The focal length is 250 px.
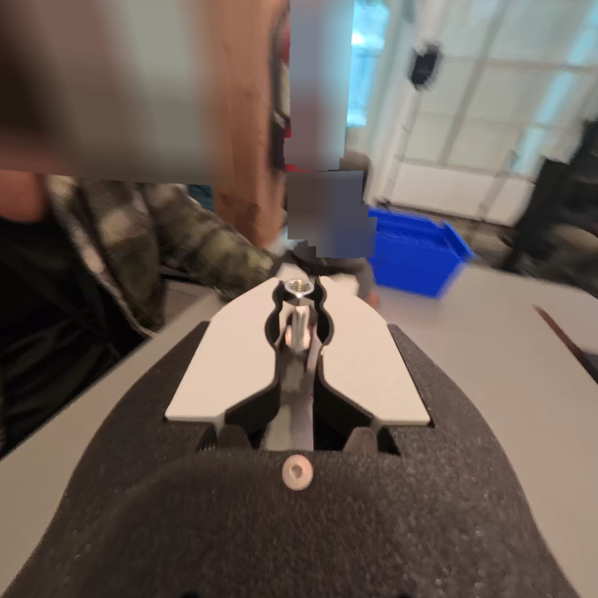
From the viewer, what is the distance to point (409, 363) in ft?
0.259

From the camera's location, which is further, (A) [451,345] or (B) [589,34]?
(B) [589,34]

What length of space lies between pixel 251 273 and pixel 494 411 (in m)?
0.353

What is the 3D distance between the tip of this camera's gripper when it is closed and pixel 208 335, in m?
0.068

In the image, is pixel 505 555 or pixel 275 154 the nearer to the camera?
pixel 505 555

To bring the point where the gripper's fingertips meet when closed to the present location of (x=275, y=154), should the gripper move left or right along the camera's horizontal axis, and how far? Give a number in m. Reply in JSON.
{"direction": "left", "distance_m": 0.069}

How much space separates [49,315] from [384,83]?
201.24 inches

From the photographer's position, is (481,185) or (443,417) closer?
(443,417)

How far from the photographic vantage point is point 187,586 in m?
0.037

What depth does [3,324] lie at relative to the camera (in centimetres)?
25.0

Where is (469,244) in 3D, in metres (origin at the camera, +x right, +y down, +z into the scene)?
(2.249, -0.721, 3.308)

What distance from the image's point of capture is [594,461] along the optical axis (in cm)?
25.6

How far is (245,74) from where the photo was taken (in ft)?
2.021

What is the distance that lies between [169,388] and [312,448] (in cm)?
20.7

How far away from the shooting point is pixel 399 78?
12.250ft

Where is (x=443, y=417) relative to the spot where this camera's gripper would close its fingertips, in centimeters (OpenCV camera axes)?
(3.7, 3.9, -8.0)

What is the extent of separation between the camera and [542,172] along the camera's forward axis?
73.18 inches

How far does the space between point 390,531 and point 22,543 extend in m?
0.262

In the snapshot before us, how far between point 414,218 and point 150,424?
2.193 feet

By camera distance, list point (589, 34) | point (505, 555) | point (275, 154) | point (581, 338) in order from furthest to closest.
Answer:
point (589, 34), point (275, 154), point (581, 338), point (505, 555)

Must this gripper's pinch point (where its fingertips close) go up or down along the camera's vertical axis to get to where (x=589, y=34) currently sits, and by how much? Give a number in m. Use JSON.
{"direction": "up", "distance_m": 3.349}

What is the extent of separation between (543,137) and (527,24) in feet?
4.745

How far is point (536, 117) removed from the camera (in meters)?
3.712

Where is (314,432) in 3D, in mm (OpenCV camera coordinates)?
(15, 132, 247)

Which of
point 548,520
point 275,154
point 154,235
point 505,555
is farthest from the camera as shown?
point 275,154

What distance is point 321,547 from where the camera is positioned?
0.132ft

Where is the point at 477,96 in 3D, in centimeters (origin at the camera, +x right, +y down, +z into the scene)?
(270.5, -306.8, 380.0)
